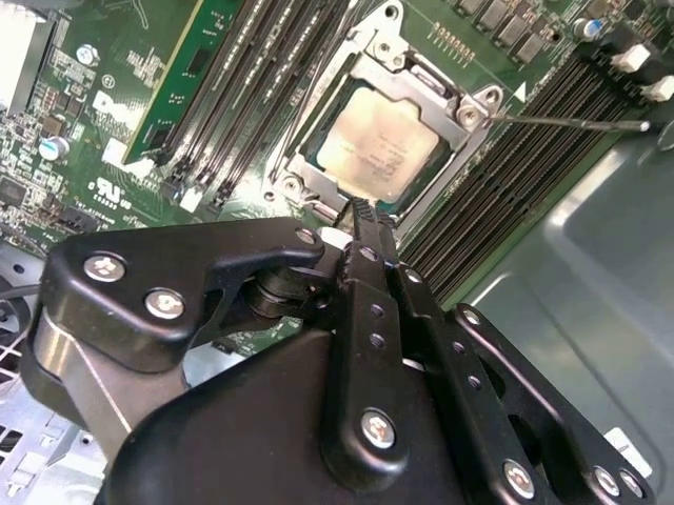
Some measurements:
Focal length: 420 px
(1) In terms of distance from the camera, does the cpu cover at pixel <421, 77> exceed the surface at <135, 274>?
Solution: yes
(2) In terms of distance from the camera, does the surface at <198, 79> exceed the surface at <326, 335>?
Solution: yes
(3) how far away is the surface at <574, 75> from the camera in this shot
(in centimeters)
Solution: ~17.4 cm
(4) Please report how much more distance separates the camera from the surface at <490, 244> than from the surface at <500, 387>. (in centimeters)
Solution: ~11.0 cm
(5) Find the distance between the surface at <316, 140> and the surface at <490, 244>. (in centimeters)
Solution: ~10.3 cm
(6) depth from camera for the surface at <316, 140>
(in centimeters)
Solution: ~18.4 cm
